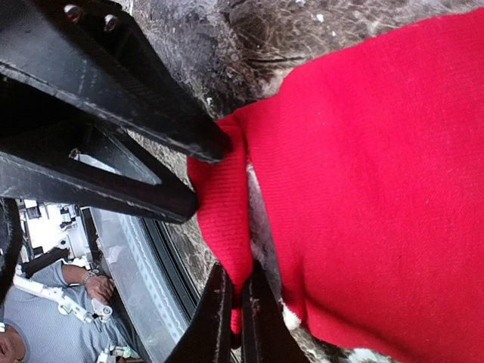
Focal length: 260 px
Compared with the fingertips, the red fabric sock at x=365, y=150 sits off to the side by 2.8 centimetres to the right.
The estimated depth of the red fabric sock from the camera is 5.2 centimetres.
